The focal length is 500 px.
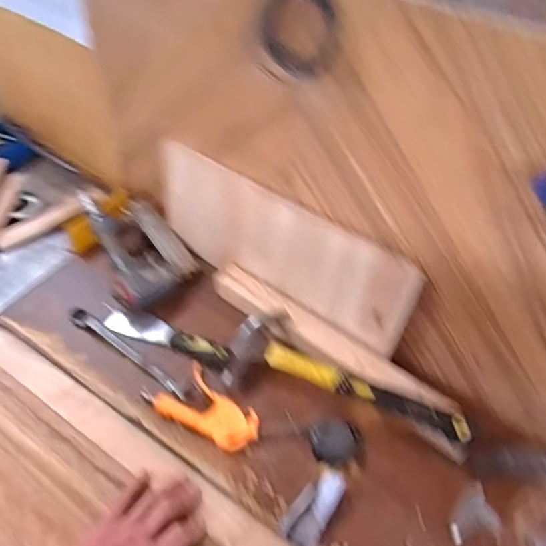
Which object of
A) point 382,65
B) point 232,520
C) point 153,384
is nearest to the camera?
point 382,65

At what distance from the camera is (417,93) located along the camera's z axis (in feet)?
1.627

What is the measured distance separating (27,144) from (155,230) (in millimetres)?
426

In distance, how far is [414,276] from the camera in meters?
0.616

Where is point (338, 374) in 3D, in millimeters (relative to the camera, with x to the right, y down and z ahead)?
(89, 136, 679)

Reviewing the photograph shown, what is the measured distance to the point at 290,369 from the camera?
685 millimetres

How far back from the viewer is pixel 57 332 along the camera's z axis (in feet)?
2.564

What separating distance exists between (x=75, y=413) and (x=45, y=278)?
0.274 m

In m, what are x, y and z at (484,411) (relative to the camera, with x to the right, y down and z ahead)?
(0.278, 0.182, 0.662)

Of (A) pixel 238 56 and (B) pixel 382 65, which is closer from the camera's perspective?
(B) pixel 382 65

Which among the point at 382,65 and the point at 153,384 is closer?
the point at 382,65

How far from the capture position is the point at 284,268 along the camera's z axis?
0.746 meters

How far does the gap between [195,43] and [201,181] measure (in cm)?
19.5

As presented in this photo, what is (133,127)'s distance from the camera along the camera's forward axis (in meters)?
0.841

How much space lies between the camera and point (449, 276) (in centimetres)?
59.3

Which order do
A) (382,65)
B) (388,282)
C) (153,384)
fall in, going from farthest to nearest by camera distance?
(153,384) → (388,282) → (382,65)

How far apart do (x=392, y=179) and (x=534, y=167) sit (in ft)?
0.503

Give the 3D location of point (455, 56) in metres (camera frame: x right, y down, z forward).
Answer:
(0.163, -0.193, 0.450)

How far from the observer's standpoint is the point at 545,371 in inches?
23.36

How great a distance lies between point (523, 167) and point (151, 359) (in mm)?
534

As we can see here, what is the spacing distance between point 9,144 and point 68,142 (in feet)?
0.588

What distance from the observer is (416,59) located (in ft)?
1.554
